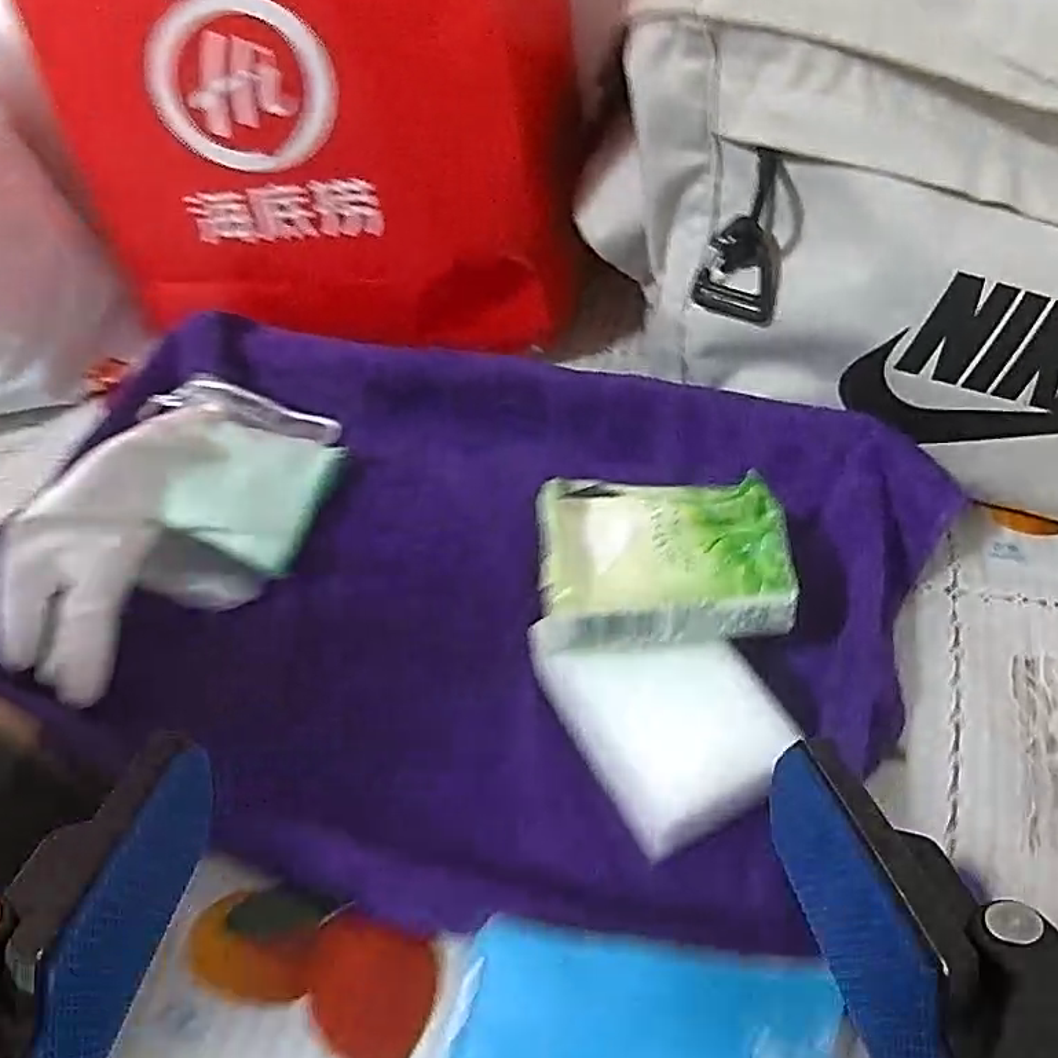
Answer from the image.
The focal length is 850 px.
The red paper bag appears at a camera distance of 279 mm.
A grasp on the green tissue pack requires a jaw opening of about 47 mm.
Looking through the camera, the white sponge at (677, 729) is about 231 mm away.
